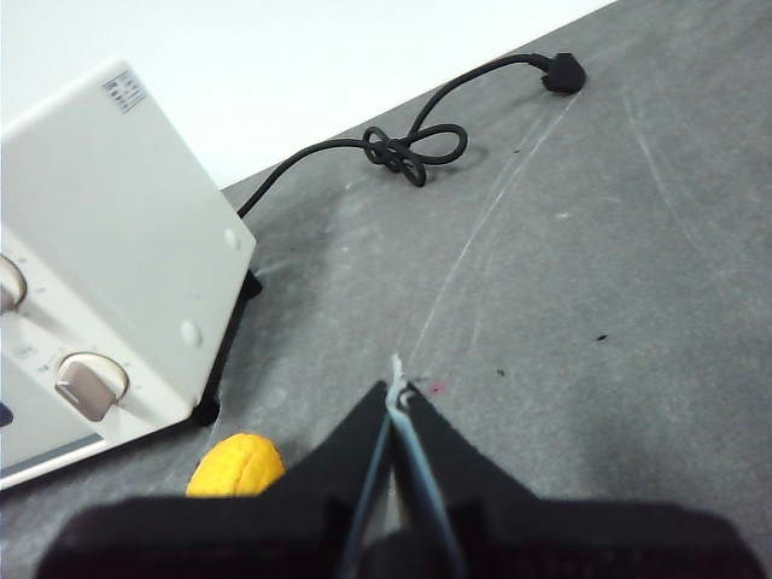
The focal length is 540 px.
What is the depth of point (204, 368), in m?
0.35
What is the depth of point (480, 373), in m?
0.29
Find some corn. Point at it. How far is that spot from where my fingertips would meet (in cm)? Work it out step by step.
Where the fingertips would meet: at (395, 392), depth ≈ 13.4 cm
Corn: at (238, 467), depth ≈ 26.1 cm
Ahead = object depth − fingertip depth = 26.1 − 13.4 = 12.7 cm
Right of the fingertips ≈ -7.5 cm
Down from the fingertips ≈ 6.0 cm
Total distance = √(ahead² + right² + down²) = √(12.7² + (-7.5)² + 6.0²) = 15.9 cm
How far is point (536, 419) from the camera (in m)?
0.26
